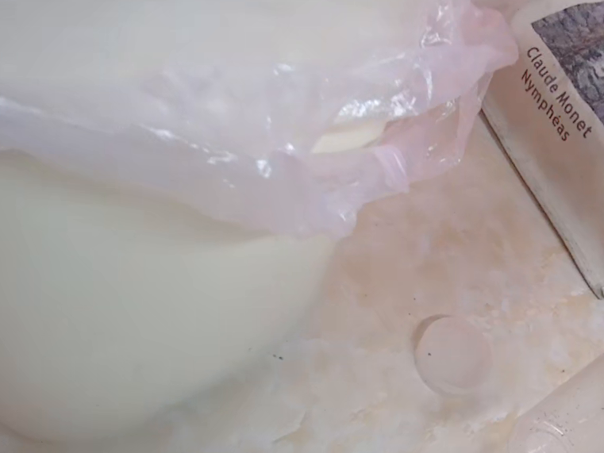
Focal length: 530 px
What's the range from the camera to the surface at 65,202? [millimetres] 156 millimetres
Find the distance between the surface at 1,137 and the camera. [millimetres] 122 millimetres
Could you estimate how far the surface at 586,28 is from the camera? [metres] 0.500 metres
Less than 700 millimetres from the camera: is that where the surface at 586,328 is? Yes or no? yes
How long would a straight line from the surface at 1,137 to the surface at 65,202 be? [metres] 0.036 metres
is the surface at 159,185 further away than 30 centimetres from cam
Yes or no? no
